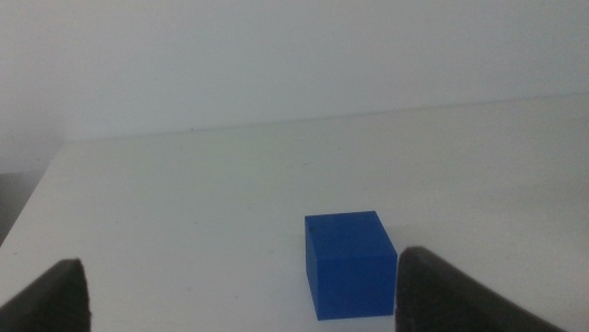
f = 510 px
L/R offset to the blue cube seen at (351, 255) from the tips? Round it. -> Right by 3 in.
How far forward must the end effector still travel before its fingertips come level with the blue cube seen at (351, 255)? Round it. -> 7 in.
